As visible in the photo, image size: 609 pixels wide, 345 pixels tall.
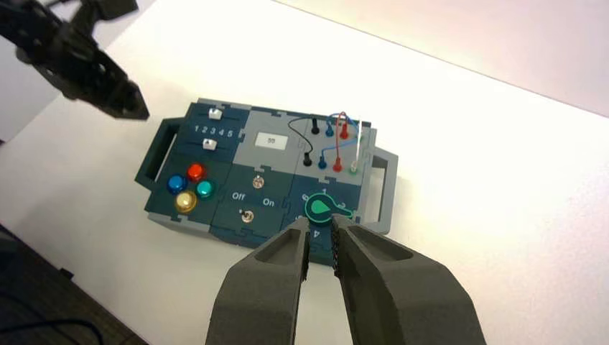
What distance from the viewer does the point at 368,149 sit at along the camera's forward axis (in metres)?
0.462

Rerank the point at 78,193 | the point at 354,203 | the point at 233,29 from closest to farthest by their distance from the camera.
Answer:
the point at 354,203, the point at 78,193, the point at 233,29

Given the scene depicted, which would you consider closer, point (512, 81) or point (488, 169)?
point (488, 169)

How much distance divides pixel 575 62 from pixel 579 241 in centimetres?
29.8

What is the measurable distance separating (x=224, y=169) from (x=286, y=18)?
0.454 metres

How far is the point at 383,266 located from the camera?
8.4cm

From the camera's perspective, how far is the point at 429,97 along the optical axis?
608 millimetres

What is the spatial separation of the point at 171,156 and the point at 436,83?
1.713 ft

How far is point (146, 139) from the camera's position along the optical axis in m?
0.617

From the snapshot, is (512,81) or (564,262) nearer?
(564,262)

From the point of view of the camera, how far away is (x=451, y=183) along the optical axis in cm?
53.0

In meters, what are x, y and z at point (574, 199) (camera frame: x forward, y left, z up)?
(0.503, -0.451, -0.048)

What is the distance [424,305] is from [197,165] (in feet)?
1.446

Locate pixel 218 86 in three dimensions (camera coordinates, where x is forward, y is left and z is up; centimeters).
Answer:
(65.8, 18.2, 18.2)

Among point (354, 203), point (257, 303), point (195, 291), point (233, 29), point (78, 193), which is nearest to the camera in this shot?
point (257, 303)

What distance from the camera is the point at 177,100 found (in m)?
0.652

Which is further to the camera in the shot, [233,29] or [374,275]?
[233,29]

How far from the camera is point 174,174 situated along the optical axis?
0.469 m

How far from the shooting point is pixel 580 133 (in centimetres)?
55.1

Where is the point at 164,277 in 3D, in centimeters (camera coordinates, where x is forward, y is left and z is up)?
(50.0, 22.7, -17.5)

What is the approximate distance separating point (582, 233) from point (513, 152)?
162mm

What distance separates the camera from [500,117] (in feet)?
1.892

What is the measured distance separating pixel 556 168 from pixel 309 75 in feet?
1.605
